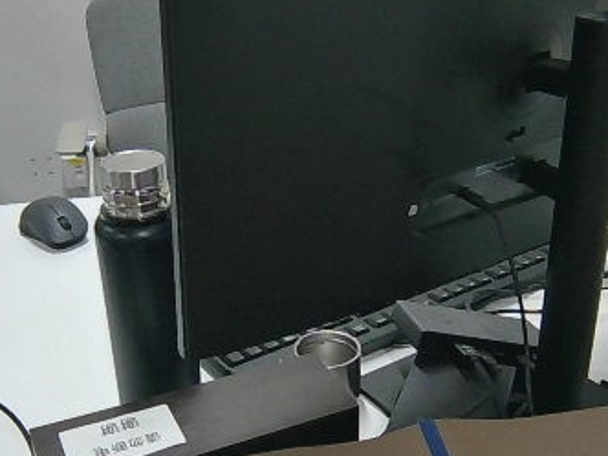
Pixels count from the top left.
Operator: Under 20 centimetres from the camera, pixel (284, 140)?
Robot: no
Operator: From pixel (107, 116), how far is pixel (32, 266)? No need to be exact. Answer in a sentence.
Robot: The 3D distance between pixel (107, 116) and pixel (32, 266) comes to 99 centimetres.
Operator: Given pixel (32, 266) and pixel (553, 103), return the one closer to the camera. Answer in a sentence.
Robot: For pixel (32, 266) versus pixel (553, 103), closer to the camera is pixel (553, 103).
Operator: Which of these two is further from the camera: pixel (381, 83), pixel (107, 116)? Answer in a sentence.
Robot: In this photo, of pixel (381, 83) and pixel (107, 116), the more distant one is pixel (107, 116).
